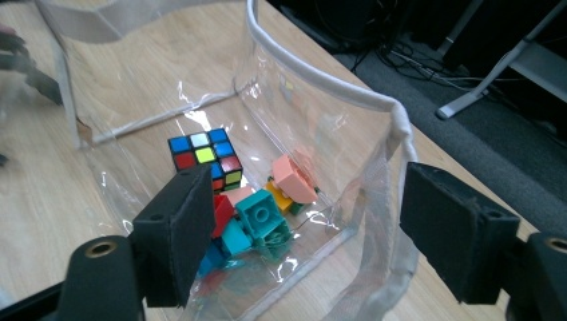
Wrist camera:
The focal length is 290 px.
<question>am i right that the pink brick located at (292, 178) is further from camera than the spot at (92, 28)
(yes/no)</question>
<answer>Yes.</answer>
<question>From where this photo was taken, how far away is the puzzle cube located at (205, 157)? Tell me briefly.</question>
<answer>Approximately 26.6 centimetres.</answer>
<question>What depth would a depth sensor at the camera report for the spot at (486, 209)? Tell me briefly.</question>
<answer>About 6.6 centimetres.</answer>
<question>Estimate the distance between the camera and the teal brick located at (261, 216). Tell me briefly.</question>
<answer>Maybe 26.6 centimetres.</answer>
